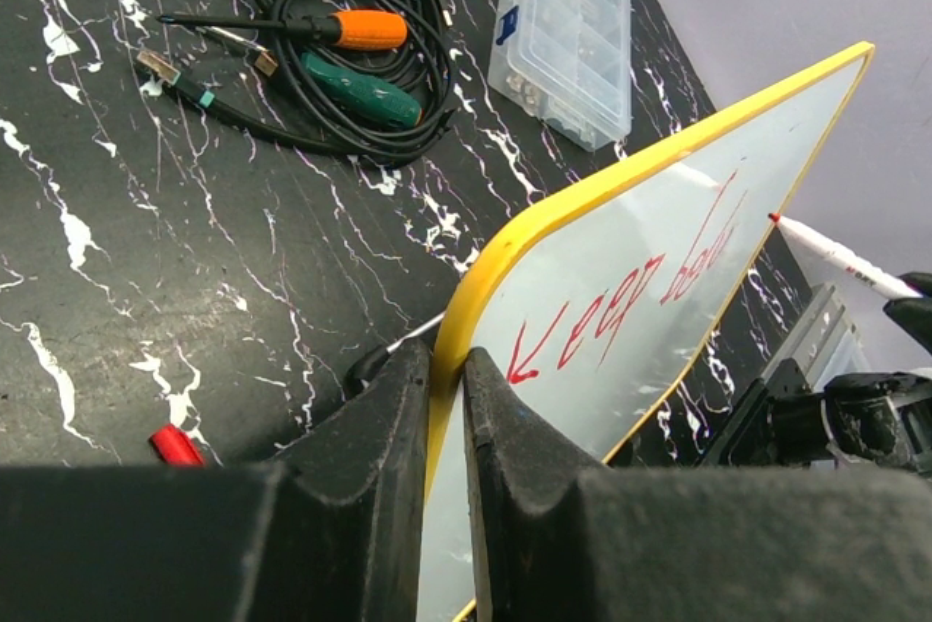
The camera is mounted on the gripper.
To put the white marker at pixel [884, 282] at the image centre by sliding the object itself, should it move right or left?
left

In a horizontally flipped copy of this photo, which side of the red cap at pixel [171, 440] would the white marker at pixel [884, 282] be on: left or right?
left

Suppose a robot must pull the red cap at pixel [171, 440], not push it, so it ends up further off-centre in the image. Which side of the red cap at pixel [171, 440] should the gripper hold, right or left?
left

